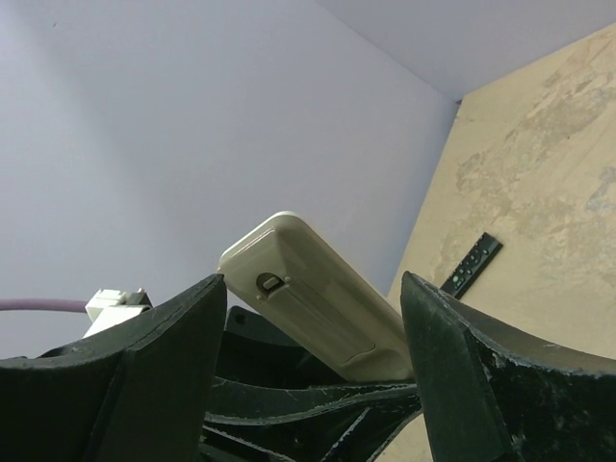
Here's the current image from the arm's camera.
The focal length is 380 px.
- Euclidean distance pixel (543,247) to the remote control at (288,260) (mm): 424
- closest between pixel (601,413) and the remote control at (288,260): pixel (601,413)
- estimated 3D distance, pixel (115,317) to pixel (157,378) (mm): 123
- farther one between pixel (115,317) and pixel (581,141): pixel (581,141)
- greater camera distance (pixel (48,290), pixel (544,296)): pixel (48,290)
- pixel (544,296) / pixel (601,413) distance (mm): 450
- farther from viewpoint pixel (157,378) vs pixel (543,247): pixel (543,247)
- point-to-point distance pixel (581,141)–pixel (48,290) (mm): 778
